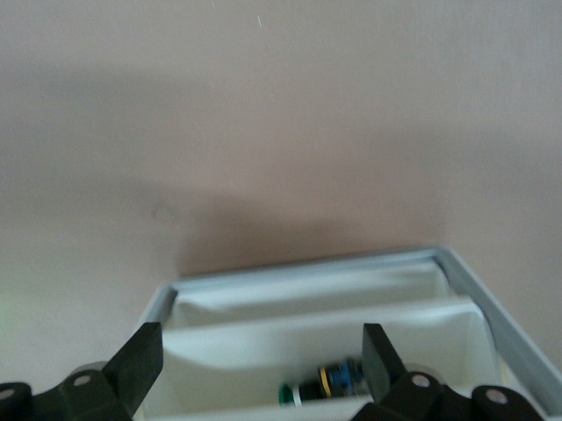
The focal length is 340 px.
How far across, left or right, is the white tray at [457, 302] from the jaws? About 14.2 centimeters right.
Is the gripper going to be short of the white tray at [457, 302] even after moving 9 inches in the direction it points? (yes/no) No
